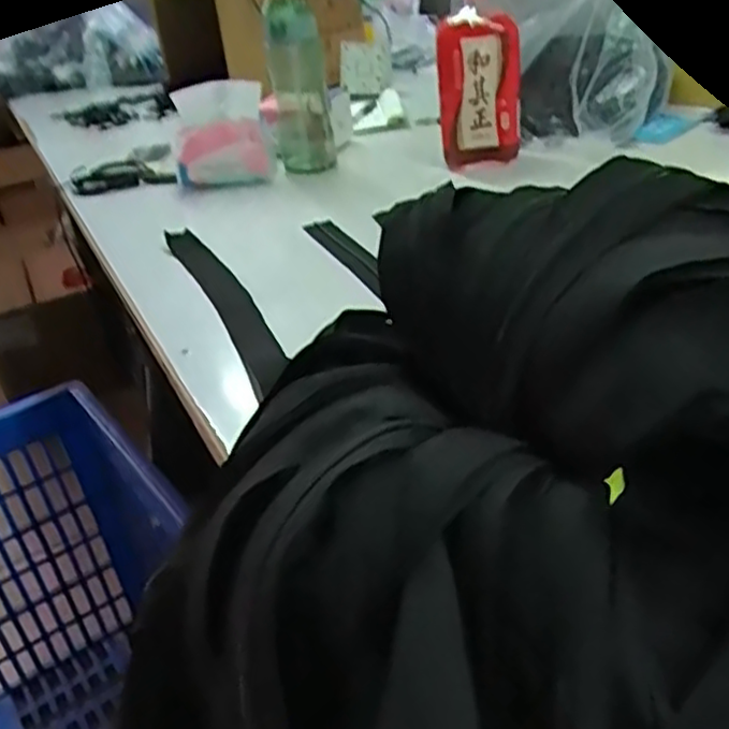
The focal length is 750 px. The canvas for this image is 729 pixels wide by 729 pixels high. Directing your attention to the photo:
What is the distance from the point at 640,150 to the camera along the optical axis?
3.139 feet

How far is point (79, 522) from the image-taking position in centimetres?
126.0

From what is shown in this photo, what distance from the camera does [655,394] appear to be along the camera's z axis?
23.9 cm

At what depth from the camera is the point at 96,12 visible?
180.1cm

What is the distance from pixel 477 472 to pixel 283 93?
837 mm

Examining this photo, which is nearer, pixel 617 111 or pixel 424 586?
pixel 424 586

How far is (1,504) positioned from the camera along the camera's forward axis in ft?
3.781

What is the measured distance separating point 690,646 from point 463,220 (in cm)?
19.0

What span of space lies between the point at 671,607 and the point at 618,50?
2.397 ft

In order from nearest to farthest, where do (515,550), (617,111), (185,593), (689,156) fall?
(515,550)
(185,593)
(617,111)
(689,156)

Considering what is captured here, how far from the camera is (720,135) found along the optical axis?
0.963 meters

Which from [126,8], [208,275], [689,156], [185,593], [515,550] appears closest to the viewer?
[515,550]

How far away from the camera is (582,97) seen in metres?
0.894

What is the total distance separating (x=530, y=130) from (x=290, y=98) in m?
0.318

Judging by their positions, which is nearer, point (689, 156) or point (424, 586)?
point (424, 586)

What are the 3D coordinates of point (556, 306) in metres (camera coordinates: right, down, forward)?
(0.070, -0.021, 0.272)

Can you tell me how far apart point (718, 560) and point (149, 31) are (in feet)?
6.917

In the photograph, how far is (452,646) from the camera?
22.5cm

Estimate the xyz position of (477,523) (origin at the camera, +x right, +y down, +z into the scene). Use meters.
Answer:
(0.036, 0.051, 0.241)

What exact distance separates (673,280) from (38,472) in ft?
3.725

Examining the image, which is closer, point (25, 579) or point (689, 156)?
point (689, 156)

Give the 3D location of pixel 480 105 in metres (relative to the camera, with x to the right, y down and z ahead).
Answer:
(0.138, -0.308, 0.896)

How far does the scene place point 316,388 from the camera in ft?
1.068
